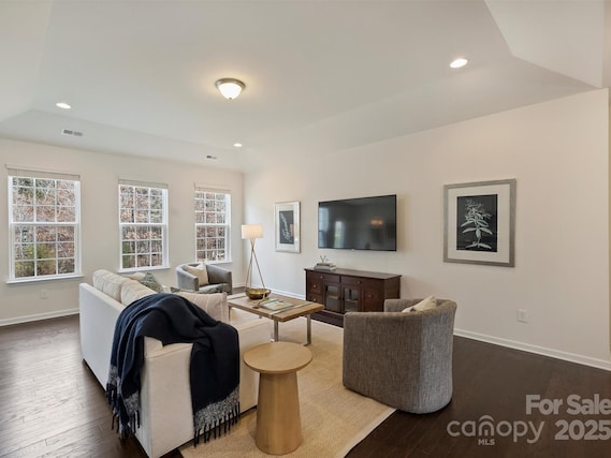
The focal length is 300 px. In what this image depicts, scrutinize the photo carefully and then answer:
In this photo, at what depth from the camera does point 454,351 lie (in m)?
3.44

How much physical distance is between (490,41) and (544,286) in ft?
8.34

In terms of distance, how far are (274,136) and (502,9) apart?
3.40 meters

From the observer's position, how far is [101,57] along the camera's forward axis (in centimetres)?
254

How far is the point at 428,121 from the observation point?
3986mm

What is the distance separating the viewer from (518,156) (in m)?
3.50

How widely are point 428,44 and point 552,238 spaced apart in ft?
7.90

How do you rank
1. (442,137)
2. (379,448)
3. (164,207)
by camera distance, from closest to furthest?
(379,448) → (442,137) → (164,207)

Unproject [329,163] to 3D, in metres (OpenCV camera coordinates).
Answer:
(0.40, -1.15, 5.34)

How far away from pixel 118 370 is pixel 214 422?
70 cm

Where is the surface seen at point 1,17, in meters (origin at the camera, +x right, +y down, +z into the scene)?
(-2.18, -1.52, 2.09)

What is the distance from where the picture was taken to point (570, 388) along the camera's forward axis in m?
2.68

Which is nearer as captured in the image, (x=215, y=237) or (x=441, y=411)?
(x=441, y=411)

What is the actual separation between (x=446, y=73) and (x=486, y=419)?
9.76ft

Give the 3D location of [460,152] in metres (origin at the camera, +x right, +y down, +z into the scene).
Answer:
(1.94, -0.96, 3.90)

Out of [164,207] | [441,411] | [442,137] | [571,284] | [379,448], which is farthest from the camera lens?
[164,207]

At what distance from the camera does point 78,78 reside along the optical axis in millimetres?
2886

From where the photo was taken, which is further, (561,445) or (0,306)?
(0,306)

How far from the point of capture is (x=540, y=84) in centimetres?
308

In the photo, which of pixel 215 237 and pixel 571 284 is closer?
pixel 571 284

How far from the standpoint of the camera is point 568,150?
3.22 meters

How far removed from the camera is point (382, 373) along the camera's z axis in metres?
2.38

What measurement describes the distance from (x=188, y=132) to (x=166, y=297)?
135 inches
